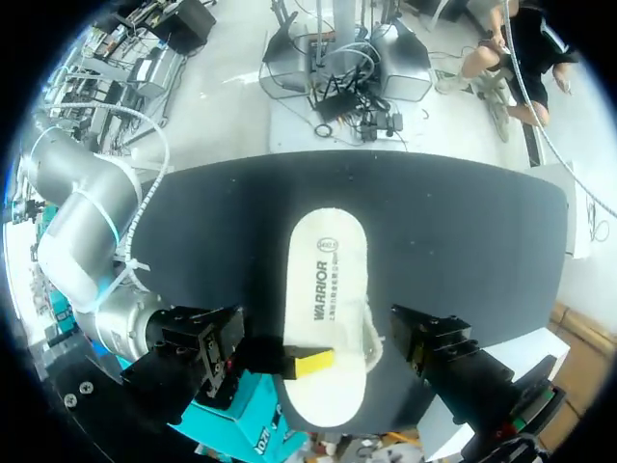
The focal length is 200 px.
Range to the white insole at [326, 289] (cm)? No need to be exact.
17 cm

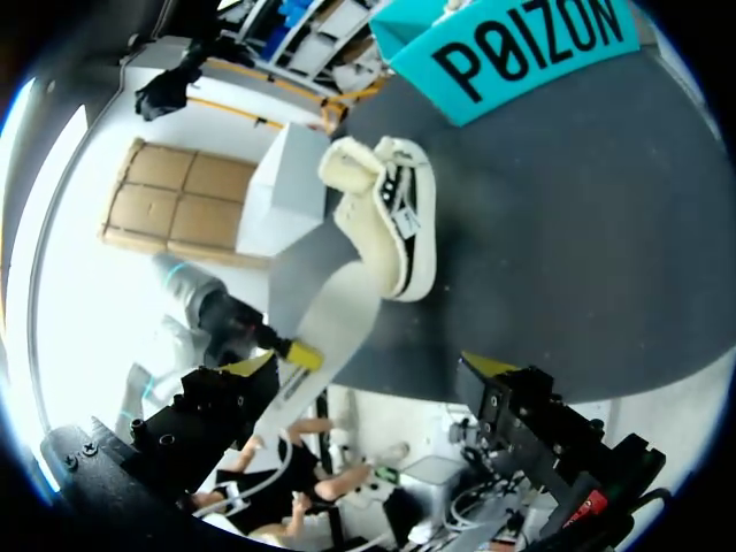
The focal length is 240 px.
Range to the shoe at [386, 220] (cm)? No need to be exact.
28 cm

